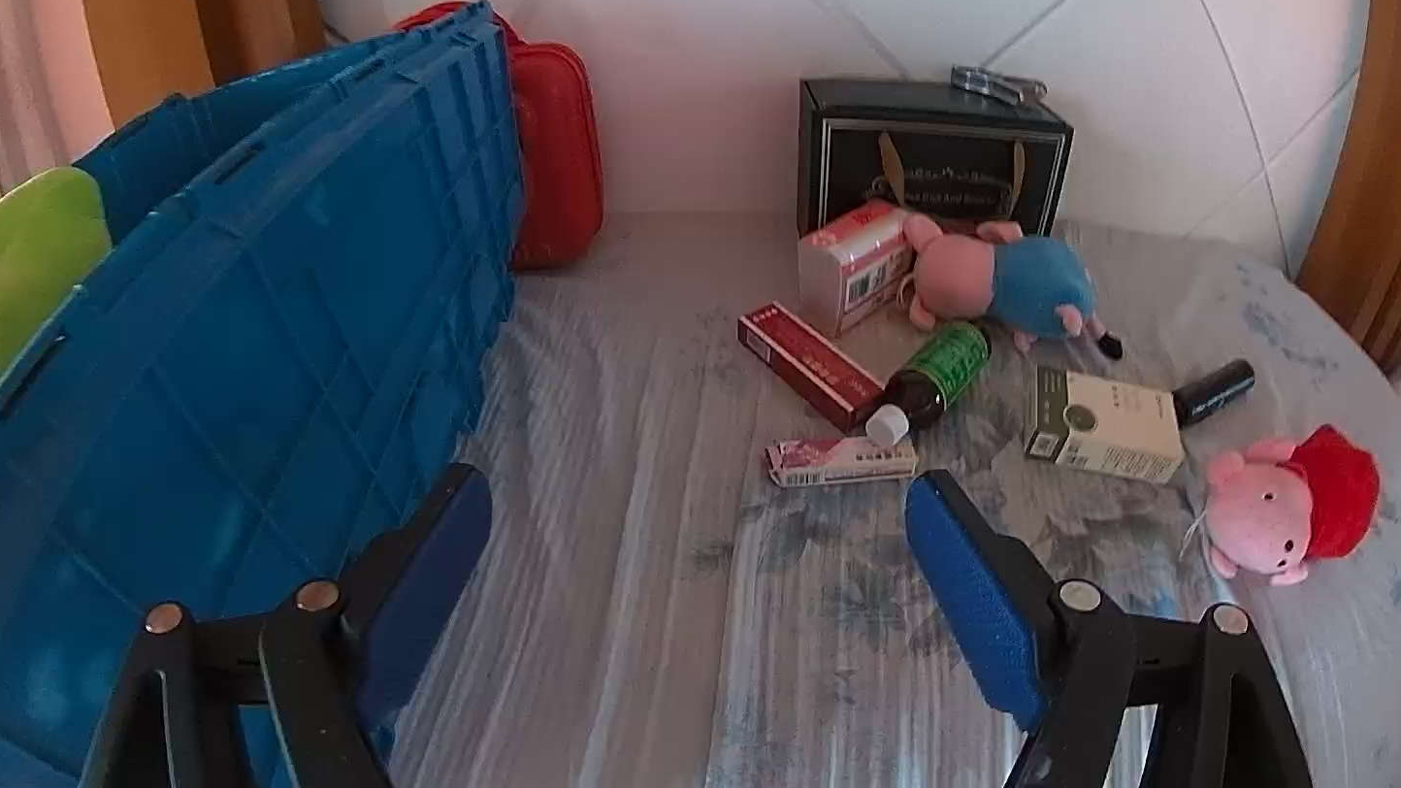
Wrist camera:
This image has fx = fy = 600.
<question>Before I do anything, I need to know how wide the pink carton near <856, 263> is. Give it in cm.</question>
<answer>10.9</answer>
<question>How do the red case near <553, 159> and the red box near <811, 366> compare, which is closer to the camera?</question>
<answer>red box</answer>
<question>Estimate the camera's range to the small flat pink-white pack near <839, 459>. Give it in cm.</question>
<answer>40.5</answer>
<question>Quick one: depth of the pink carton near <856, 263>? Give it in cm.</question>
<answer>46.3</answer>
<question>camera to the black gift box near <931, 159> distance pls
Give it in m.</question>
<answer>0.491</answer>
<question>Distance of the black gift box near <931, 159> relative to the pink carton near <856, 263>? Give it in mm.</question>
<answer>130</answer>
